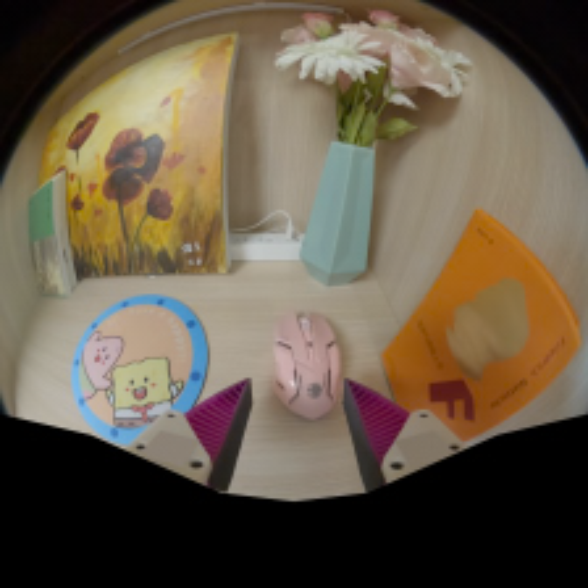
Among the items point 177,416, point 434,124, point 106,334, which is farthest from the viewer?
point 106,334

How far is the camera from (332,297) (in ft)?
1.060

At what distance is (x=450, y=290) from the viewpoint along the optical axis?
0.154 metres

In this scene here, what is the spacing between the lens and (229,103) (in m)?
0.213

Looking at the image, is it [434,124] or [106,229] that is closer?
[434,124]

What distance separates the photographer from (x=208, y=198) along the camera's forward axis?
26.7 centimetres

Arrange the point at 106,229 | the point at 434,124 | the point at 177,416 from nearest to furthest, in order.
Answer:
the point at 177,416 < the point at 434,124 < the point at 106,229

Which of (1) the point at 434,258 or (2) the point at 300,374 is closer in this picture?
(2) the point at 300,374

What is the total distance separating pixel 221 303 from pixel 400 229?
0.859ft

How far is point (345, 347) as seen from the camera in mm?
261

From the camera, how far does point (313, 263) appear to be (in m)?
0.308

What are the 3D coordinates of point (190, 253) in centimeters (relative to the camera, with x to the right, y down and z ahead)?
(-15.0, -5.7, 30.4)

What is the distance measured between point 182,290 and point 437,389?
0.334 metres

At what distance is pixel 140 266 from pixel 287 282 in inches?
9.39

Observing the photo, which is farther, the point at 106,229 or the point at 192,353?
the point at 106,229

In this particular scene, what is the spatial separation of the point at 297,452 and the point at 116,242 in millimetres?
380

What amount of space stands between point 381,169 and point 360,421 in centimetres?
34.6

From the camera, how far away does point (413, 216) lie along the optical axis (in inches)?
9.86

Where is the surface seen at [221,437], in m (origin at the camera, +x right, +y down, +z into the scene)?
(-0.035, 0.069, 0.090)

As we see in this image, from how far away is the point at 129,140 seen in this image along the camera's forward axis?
20.1 cm

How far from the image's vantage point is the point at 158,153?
223 millimetres

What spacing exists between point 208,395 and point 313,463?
120 millimetres

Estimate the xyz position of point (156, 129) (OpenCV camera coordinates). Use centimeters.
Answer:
(-18.7, -22.1, 20.3)
